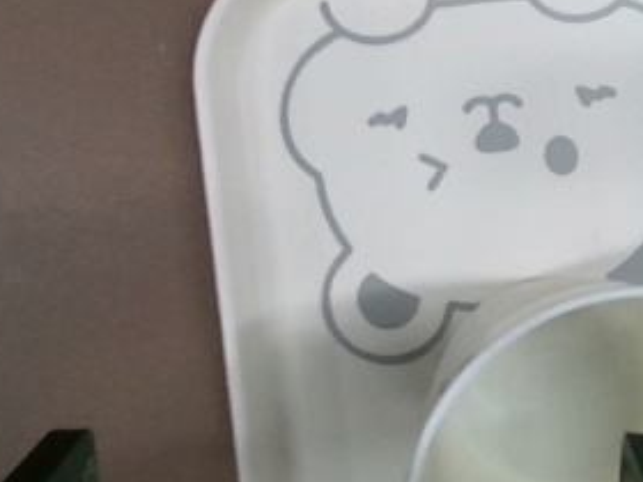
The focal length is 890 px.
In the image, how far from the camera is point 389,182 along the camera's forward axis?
220 mm

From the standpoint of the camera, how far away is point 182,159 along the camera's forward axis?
0.23 meters

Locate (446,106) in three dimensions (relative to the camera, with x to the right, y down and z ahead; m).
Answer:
(0.031, -0.033, 0.217)

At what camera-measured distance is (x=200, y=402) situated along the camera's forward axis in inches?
9.08

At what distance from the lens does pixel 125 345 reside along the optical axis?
0.23 meters

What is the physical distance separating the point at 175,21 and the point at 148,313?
0.07 m

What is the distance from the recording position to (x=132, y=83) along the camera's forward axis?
0.739 feet

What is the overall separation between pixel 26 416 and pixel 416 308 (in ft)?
0.33

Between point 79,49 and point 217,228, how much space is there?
2.31 inches

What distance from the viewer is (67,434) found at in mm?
156

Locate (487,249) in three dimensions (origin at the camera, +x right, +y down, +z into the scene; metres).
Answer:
(0.041, 0.002, 0.219)

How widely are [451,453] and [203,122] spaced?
0.322 feet

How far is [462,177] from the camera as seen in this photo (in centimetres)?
21.8

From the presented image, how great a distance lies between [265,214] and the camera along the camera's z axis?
22.3cm

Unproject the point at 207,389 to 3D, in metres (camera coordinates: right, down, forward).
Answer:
(-0.028, 0.036, 0.230)

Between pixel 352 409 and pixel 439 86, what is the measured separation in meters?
0.08

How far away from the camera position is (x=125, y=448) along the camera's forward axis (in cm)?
23.3

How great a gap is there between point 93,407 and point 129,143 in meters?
0.07
